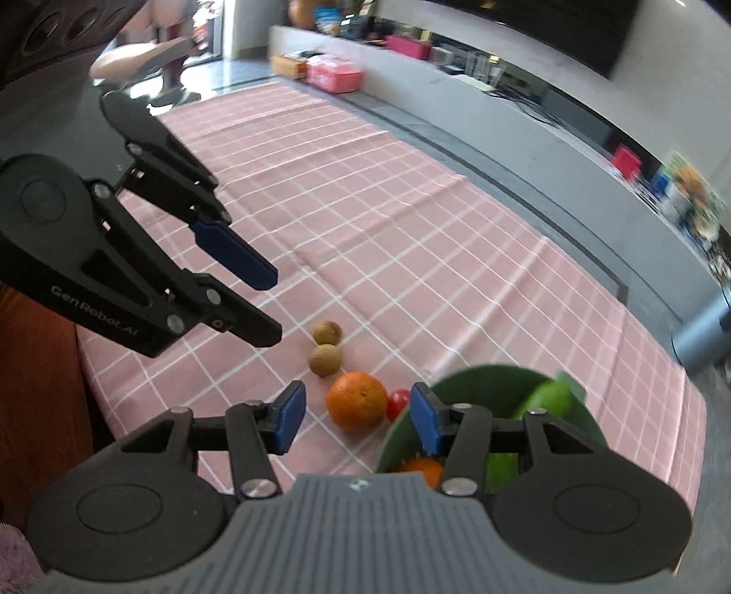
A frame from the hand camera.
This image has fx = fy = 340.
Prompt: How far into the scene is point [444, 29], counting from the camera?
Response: About 1413 mm.

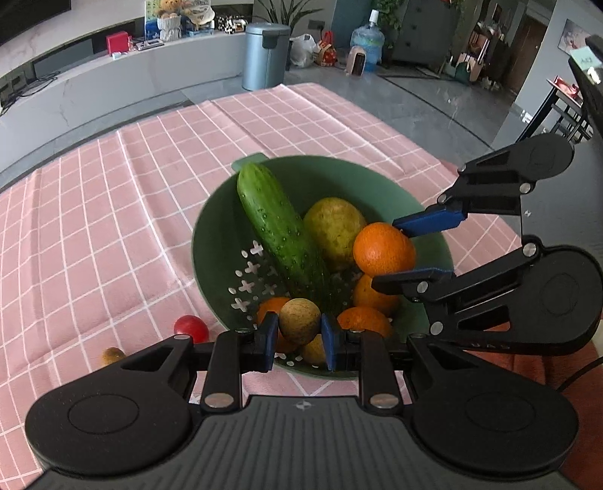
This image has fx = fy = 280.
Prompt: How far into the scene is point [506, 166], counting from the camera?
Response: About 128 mm.

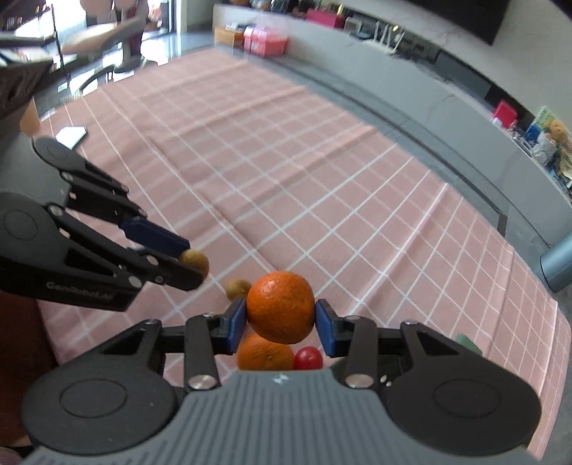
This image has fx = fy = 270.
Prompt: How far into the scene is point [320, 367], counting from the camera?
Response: About 202 mm.

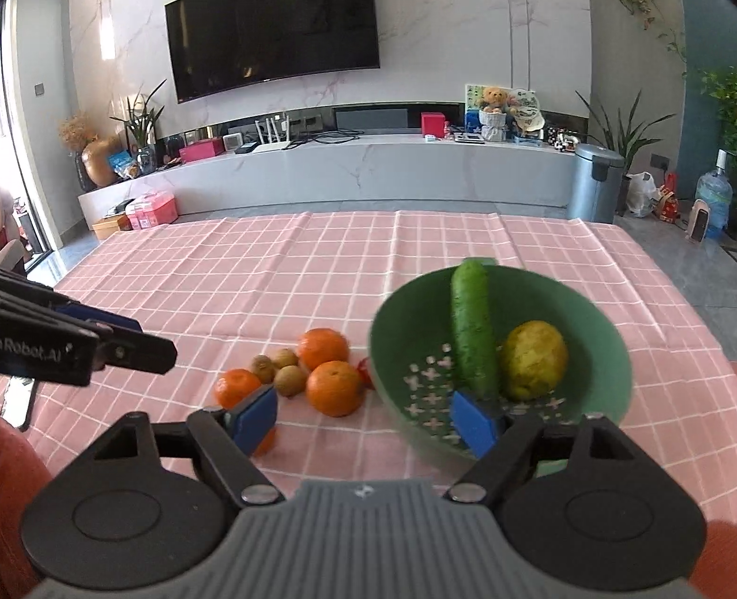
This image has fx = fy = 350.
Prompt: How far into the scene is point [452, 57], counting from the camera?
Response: About 1462 mm.

